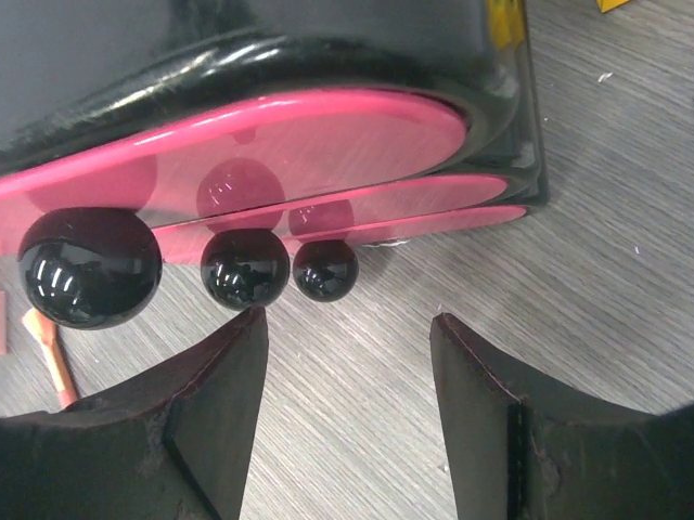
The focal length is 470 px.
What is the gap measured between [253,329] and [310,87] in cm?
8.0

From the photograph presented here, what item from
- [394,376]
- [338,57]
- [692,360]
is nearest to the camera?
[338,57]

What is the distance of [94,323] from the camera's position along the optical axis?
10.4cm

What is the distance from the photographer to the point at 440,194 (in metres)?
0.132

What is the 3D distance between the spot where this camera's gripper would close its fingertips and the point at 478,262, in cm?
9.8

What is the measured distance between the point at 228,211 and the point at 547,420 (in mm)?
90

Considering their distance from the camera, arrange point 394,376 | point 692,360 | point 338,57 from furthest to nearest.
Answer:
point 394,376
point 692,360
point 338,57

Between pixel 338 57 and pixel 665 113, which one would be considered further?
pixel 665 113

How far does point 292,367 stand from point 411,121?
21.3cm

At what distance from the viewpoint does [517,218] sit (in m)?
0.214

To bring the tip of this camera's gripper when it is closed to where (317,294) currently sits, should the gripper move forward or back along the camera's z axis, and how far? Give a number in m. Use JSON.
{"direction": "forward", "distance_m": 0.057}

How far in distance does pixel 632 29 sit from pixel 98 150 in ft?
0.713

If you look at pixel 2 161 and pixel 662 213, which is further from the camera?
pixel 662 213

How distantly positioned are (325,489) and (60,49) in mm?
243

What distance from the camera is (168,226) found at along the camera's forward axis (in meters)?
0.132

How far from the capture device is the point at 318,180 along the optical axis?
4.02 inches

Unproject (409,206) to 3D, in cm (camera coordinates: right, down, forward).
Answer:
(1.9, -1.6, 14.3)

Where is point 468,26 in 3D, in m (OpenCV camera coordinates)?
(0.017, -0.033, 0.066)

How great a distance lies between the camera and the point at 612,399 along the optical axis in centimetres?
19.5

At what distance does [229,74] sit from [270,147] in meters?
0.017

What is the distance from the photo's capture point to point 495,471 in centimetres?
8.0

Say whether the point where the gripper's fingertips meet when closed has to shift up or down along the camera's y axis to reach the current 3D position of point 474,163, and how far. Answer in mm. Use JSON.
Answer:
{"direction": "up", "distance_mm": 43}

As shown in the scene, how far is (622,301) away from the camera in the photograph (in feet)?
0.639

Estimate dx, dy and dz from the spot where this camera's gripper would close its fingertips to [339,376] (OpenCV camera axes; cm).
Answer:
(-0.4, 4.3, 10.2)

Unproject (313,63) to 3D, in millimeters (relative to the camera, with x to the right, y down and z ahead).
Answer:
(-4, -26, 61)

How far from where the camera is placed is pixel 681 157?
18.7cm

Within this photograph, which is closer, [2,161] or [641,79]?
[2,161]
